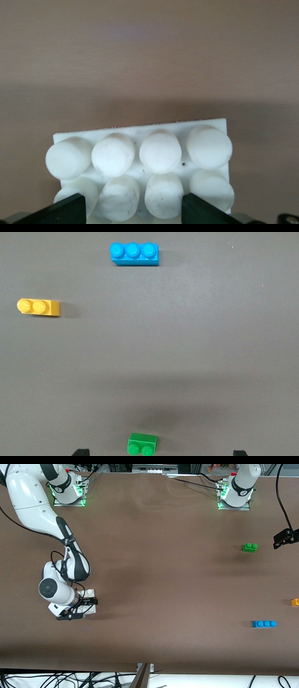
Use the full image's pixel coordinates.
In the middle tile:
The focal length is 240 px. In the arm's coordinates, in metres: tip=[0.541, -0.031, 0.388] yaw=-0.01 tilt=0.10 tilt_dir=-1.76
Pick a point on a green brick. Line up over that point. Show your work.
Green brick: pixel (141, 444)
Spot straight below the gripper: (176, 359)
Error right in the image: about -0.080 m
Error up in the image: about -0.183 m
Image right, in the arm's axes = (cos(yaw), sin(yaw)) = (cos(-0.01), sin(-0.01)) = (1.000, -0.010)
Image up, in the arm's axes = (-sin(yaw), cos(yaw)) = (0.010, 1.000)
Move = error right * image right + error up * image up = -0.080 * (1.000, -0.010) + (-0.183) * (0.010, 1.000) = (-0.082, -0.182) m
Target = tip + move = (0.541, -0.031) + (-0.082, -0.182) = (0.459, -0.213) m
Distance to move = sqrt((-0.082)^2 + (-0.182)^2) = 0.200 m
Lined up before moving (within 0.02 m)? 0.200 >= 0.02, so no
